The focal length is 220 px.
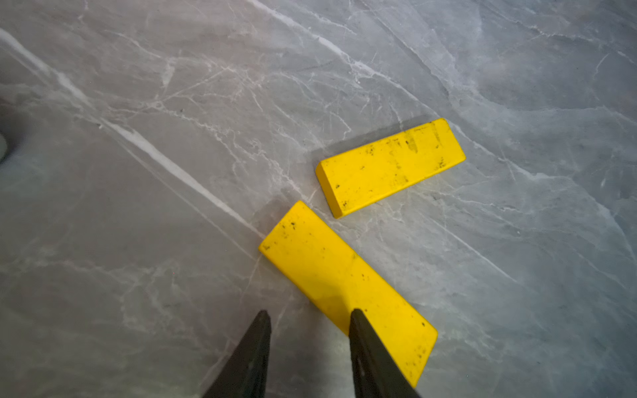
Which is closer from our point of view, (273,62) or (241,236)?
(241,236)

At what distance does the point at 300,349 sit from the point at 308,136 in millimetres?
107

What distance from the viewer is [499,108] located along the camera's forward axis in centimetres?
17.8

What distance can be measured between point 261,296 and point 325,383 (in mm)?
48

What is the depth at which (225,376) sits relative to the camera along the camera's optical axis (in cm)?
6.2

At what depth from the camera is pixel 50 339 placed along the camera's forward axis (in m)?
0.090

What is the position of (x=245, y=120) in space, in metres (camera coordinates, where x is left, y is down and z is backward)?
(0.039, -0.041, -0.131)

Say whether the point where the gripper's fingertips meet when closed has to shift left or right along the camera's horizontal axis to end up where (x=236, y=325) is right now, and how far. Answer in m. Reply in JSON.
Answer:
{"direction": "left", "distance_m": 0.035}

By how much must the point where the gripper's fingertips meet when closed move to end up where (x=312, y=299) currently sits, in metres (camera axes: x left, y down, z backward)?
(0.000, -0.006, -0.005)

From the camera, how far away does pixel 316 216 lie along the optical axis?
10.9 centimetres

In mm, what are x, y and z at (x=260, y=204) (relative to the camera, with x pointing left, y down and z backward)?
(28, 5, -120)

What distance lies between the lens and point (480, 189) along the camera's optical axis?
0.152 m

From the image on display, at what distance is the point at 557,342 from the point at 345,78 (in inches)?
7.97

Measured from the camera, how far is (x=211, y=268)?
0.353 feet

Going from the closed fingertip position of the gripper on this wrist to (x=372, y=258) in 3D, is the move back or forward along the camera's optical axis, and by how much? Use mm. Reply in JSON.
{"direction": "forward", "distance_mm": 29}

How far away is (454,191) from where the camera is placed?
147mm

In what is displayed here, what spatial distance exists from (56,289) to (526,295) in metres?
0.245

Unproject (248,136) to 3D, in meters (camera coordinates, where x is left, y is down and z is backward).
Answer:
(0.036, -0.031, -0.129)

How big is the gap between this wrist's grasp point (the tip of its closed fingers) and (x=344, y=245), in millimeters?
34

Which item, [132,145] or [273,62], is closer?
[132,145]

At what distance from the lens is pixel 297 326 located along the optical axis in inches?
4.27

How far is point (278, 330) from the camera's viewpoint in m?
0.106

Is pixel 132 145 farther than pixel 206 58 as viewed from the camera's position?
No

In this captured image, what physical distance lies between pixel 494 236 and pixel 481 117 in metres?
0.085

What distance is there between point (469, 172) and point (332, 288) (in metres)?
0.125
